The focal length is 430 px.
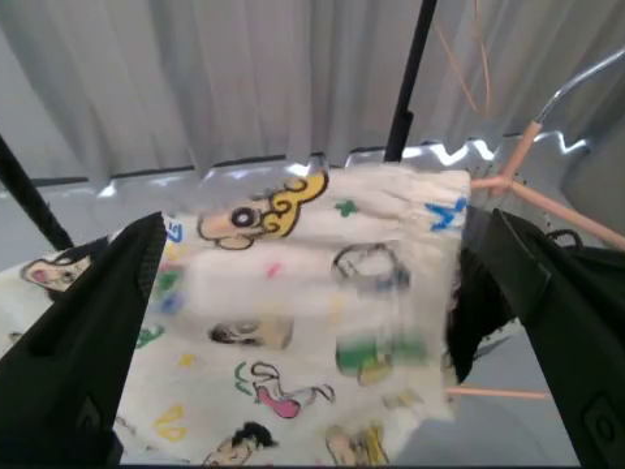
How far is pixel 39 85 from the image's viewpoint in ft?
4.170

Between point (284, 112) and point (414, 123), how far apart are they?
52.4 cm

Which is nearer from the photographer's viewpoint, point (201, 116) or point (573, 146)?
point (201, 116)

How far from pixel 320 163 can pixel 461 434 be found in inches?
42.25

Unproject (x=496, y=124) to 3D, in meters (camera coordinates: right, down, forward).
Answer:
(0.744, -0.445, 1.736)

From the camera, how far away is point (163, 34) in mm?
1255

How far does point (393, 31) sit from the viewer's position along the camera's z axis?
1336mm

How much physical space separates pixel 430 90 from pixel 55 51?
1261mm

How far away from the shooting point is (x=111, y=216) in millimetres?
1539

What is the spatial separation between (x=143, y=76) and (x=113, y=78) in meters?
0.098

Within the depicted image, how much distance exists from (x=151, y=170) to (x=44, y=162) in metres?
0.393

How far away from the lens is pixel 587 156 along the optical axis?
5.292 ft

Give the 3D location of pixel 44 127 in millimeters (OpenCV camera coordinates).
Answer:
(-925, -372, 1398)

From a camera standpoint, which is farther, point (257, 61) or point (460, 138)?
point (460, 138)

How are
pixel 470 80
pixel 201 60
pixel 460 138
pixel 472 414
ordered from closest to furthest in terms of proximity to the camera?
pixel 472 414 → pixel 201 60 → pixel 470 80 → pixel 460 138

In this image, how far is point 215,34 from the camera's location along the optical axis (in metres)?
1.308

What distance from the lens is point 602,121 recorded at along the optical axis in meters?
1.781

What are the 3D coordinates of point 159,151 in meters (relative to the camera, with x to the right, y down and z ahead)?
(-0.595, -0.320, 1.605)

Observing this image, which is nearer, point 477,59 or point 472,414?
point 472,414

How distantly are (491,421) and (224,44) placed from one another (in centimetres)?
138.1

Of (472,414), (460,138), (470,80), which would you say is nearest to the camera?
(472,414)

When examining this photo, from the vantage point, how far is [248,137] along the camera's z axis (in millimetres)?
1642

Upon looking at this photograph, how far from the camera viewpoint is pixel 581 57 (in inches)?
62.84
